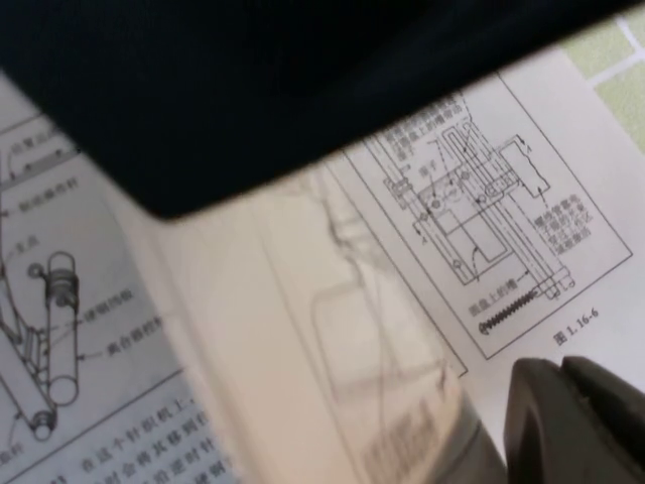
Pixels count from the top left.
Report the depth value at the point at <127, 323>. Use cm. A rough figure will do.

13 cm.

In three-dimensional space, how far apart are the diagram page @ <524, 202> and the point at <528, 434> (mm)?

65 mm.

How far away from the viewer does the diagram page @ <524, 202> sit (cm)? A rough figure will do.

15 cm.

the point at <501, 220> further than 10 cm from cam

Yep.

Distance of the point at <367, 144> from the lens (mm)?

146 mm.

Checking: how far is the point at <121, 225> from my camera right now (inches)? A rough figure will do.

5 in.

